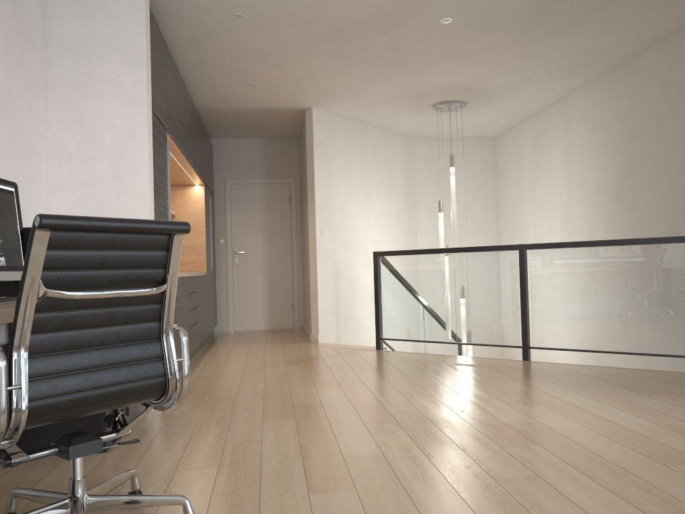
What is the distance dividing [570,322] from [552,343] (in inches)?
9.3

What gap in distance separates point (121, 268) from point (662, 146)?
4860 mm

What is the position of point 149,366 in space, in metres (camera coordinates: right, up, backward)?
(-0.60, -0.34, -1.84)

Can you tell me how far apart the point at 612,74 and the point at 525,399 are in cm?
372

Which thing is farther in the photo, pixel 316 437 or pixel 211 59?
pixel 211 59

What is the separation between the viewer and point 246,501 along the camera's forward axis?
7.06ft

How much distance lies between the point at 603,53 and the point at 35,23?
15.0ft

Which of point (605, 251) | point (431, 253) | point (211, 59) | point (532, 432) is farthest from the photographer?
point (431, 253)

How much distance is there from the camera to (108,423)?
1988mm

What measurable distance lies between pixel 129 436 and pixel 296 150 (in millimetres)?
5875

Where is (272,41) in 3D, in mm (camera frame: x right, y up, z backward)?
(-568, 1753, -4820)

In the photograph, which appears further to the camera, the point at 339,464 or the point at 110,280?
the point at 339,464

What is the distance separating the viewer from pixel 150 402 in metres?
1.95

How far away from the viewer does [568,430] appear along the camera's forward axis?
295 cm

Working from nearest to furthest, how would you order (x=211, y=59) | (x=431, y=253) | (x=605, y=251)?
(x=605, y=251)
(x=211, y=59)
(x=431, y=253)

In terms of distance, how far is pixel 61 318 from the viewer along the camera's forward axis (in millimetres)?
1620

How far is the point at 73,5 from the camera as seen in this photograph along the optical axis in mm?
3651

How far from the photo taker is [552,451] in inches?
103

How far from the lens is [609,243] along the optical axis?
4.68 meters

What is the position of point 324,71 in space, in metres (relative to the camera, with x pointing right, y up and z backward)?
(-0.17, 1.75, -5.61)

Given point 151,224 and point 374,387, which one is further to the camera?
point 374,387

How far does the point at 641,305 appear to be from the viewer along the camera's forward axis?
4.56m

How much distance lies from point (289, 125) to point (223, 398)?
14.9 feet
